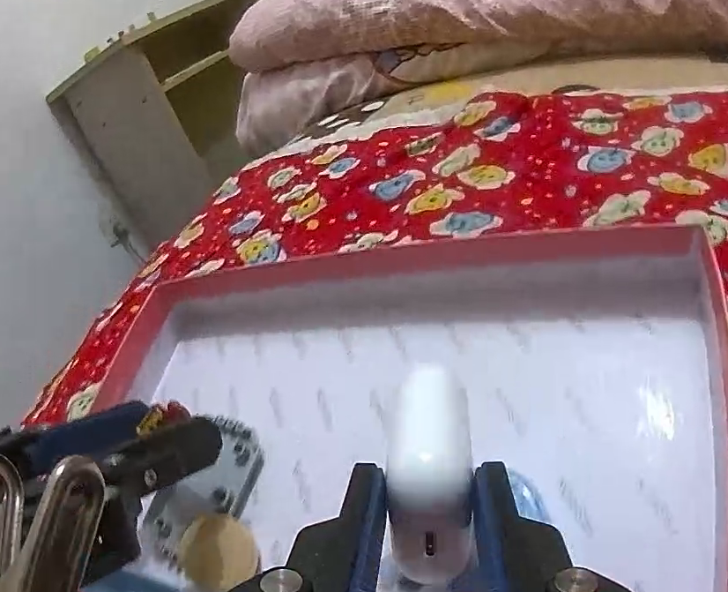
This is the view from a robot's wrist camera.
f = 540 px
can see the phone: 0.
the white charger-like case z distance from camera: 0.11 metres.
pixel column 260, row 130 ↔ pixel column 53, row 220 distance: 0.87 metres.
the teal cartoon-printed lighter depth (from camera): Not found.
